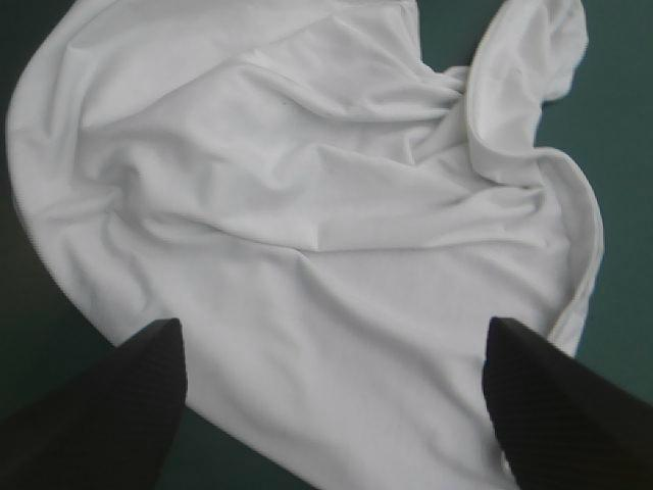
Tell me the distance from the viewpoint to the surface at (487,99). Close to 0.372m.
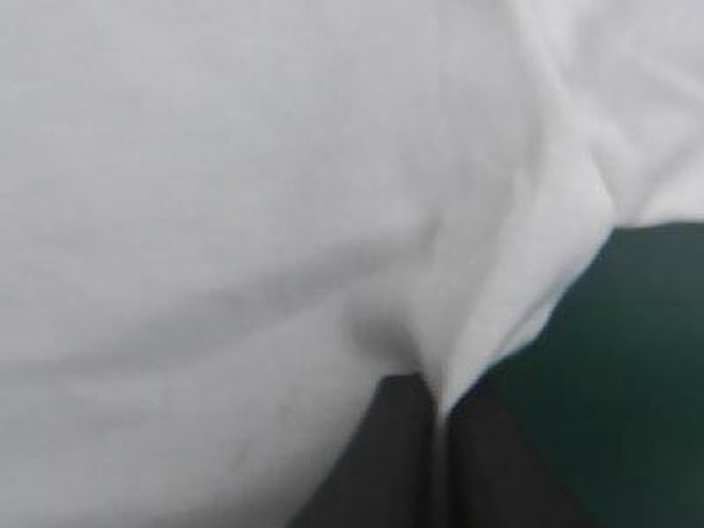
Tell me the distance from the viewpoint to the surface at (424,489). Close to 0.104m.
